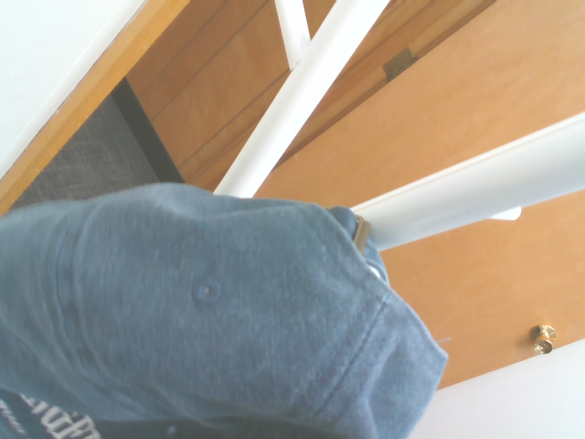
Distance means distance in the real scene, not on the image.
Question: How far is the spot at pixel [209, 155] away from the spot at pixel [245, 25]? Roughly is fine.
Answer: ~0.4 meters

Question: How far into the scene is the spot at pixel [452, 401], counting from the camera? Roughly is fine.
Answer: ~1.8 meters

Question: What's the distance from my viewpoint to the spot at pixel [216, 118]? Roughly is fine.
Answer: ~1.8 meters

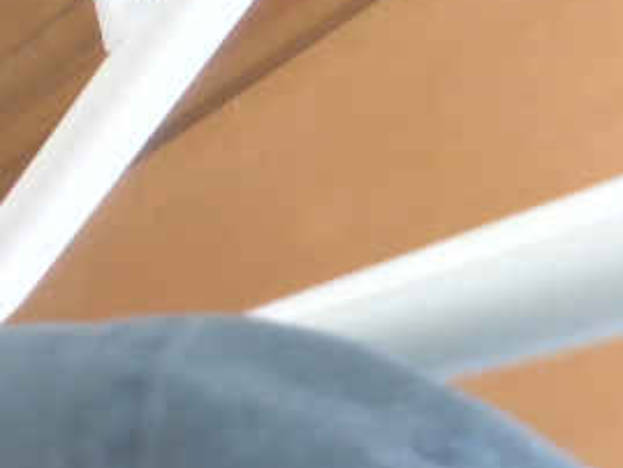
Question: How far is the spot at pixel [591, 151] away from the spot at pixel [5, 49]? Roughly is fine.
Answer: ~0.8 meters

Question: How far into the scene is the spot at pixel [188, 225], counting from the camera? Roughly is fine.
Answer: ~1.8 meters

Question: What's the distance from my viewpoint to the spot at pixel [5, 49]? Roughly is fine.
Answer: ~1.9 meters

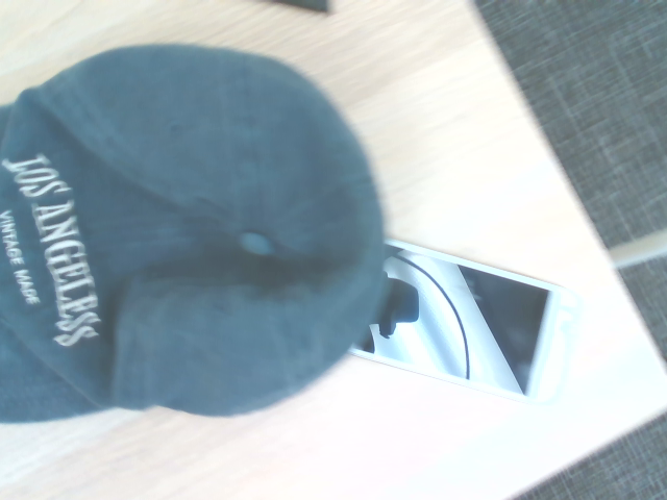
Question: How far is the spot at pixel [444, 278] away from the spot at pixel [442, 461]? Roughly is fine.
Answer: ~0.1 meters

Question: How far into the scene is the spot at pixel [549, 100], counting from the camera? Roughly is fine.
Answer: ~1.1 meters

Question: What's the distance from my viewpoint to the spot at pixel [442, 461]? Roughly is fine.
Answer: ~0.4 meters

